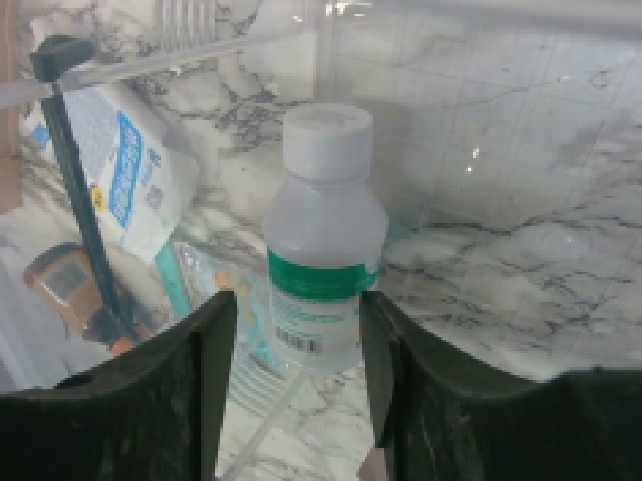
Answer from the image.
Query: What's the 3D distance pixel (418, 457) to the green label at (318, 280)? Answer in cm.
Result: 7.7
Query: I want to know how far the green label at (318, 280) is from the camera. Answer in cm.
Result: 14.2
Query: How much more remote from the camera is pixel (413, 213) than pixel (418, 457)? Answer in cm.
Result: 9.5
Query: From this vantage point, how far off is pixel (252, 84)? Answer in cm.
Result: 17.6
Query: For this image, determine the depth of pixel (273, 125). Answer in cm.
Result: 18.0
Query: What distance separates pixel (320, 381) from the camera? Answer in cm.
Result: 25.1
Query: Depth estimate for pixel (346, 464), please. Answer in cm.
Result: 28.2
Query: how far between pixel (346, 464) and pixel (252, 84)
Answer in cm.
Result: 24.4
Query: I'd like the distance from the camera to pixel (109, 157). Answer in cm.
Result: 22.5
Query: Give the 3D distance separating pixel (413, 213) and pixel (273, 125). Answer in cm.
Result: 6.9
